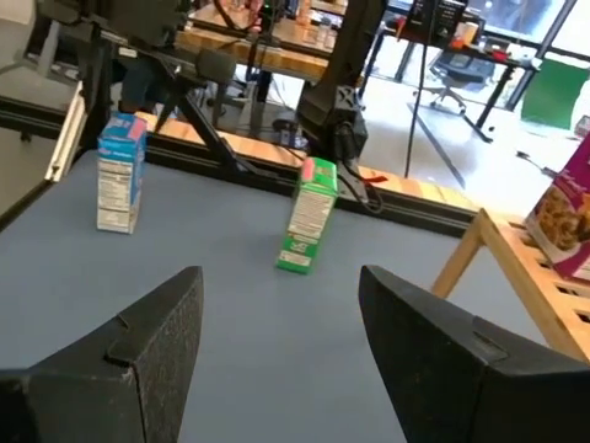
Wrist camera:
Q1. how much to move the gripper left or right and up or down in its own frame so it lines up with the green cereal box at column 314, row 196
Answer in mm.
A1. right: 58 mm, down: 72 mm

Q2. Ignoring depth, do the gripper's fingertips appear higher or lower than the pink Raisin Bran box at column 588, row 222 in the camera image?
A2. lower

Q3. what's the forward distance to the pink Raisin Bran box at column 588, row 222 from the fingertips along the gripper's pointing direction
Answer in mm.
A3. 159 mm

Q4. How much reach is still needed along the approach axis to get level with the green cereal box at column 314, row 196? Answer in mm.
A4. 311 mm

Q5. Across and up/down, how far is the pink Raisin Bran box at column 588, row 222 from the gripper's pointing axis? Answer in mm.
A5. right: 225 mm, down: 43 mm

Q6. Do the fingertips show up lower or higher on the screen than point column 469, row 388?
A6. higher

